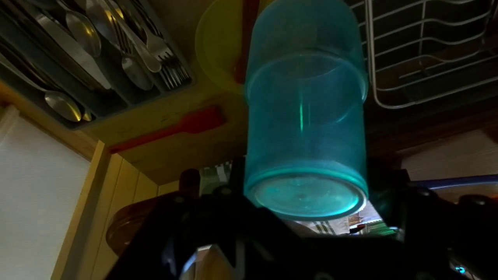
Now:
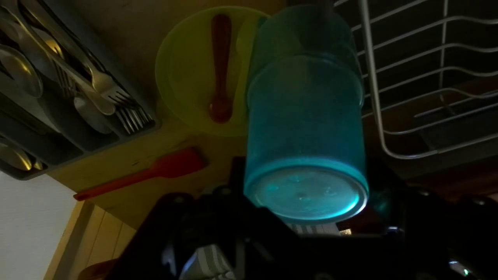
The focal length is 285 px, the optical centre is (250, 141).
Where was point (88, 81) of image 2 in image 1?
[143, 43]
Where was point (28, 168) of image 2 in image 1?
[78, 120]
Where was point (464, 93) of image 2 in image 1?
[437, 59]
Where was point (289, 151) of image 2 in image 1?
moved
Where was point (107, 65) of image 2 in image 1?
[161, 30]
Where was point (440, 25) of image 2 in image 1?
[421, 4]
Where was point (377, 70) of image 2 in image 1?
[374, 37]
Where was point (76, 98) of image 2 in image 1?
[126, 59]
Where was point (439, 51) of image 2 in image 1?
[420, 24]
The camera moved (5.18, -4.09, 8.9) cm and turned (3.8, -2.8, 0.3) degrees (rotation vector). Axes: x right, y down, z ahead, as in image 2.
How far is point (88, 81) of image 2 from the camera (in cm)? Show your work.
In image 1: (143, 43)
Lens distortion: small
Without the rotation = (143, 43) rotated by (-3.8, 2.8, -0.3) degrees = (160, 66)
Disparity in x = 160 - 88 = 72 px
Pixels from centre = 160 - 250 = -90 px
Depth = (focal length * move right - pixels from centre * move ahead) / disparity = (285 * 5.18 - (-90) * 8.9) / 72 = (1476.3 - (-801)) / 72 = 2277.3 / 72 = 31.6 cm
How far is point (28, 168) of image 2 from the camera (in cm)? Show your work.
In image 1: (78, 120)
Lens distortion: small
Without the rotation = (78, 120) rotated by (-3.8, 2.8, -0.3) degrees = (97, 140)
Disparity in x = 97 - 28 = 69 px
Pixels from centre = 97 - 250 = -153 px
Depth = (focal length * move right - pixels from centre * move ahead) / disparity = (285 * 5.18 - (-153) * 8.9) / 69 = (1476.3 - (-1361.7)) / 69 = 2838 / 69 = 41.1 cm
